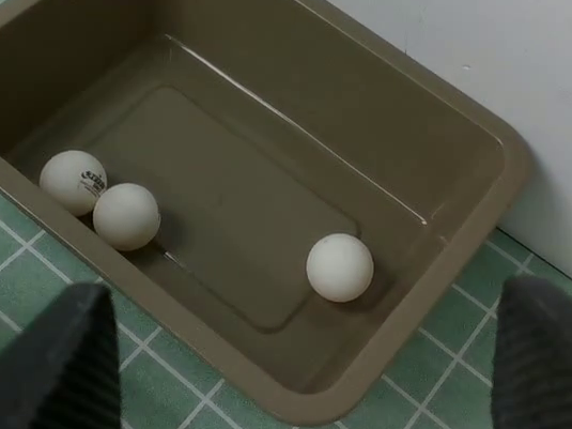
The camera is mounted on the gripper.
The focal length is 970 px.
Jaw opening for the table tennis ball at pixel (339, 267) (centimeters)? 4 centimeters
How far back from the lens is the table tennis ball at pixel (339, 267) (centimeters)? 57 centimeters
